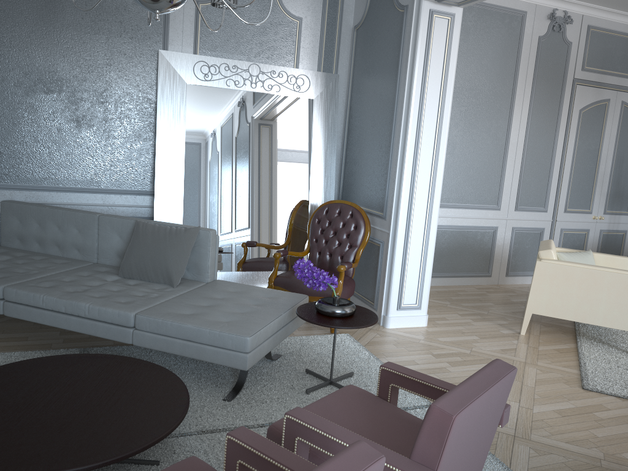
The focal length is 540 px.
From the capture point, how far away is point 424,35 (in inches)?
139

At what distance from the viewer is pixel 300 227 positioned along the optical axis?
433 cm

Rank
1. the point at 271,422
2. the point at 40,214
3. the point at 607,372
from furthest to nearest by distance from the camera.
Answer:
the point at 40,214
the point at 607,372
the point at 271,422

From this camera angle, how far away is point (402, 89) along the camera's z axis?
364 centimetres

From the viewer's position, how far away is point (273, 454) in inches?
52.2

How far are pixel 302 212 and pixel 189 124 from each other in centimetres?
109

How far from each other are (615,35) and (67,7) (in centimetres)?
499

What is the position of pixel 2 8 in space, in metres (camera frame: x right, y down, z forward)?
(-2.01, -1.41, 3.51)

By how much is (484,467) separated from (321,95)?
118 inches

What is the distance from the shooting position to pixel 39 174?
3753mm

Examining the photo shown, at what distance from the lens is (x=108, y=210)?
3.95 meters

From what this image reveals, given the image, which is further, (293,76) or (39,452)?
(293,76)

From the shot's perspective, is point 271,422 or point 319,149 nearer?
point 271,422

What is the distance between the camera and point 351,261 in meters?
3.88

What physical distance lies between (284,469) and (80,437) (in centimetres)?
81

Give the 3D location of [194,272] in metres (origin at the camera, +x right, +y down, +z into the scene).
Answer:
(-0.71, 0.28, 3.22)

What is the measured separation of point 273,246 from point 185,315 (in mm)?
1708

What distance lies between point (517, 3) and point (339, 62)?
1.86 metres

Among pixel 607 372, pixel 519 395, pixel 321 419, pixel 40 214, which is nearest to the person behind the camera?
pixel 321 419

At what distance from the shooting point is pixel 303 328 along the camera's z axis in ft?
11.9

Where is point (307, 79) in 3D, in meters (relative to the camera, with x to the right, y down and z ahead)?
(-0.05, -1.15, 4.27)

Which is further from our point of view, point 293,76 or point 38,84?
point 293,76

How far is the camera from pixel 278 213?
167 inches
